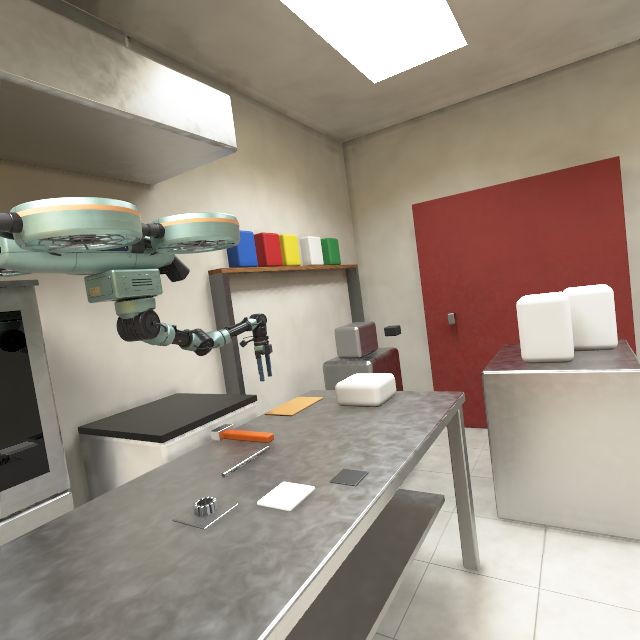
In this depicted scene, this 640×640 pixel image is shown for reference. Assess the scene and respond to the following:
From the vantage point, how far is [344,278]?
425.5cm

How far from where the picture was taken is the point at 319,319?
3781 millimetres

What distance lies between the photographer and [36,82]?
1.27 meters

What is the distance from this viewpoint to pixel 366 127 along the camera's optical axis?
4.11 meters

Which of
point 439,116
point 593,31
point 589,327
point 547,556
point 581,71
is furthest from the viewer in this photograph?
point 439,116

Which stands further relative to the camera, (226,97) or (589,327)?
(589,327)

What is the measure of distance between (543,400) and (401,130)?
3010 mm

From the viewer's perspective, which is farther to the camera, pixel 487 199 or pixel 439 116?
pixel 439 116

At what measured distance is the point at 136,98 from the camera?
1.57 metres

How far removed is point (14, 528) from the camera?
134.2 cm

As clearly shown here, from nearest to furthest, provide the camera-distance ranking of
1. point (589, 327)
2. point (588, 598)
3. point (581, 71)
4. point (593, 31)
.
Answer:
point (588, 598) < point (589, 327) < point (593, 31) < point (581, 71)

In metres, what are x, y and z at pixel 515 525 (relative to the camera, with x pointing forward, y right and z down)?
(2.337, 1.101, 1.157)

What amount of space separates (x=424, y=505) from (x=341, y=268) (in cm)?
253.4

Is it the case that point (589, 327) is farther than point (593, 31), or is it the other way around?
point (593, 31)

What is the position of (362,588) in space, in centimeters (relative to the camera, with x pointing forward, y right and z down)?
(148.0, 15.2, 95.8)

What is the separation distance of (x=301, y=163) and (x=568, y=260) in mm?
2382

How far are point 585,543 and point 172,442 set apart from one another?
209.6cm

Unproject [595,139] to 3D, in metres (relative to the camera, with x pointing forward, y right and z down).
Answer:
(3.322, 2.205, -1.444)

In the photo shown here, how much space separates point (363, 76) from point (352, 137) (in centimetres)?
122.9

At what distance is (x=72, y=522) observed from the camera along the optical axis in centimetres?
121.6

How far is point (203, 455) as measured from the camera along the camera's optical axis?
1.62m

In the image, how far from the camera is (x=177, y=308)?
2449 mm

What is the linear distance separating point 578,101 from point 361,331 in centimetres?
260.8
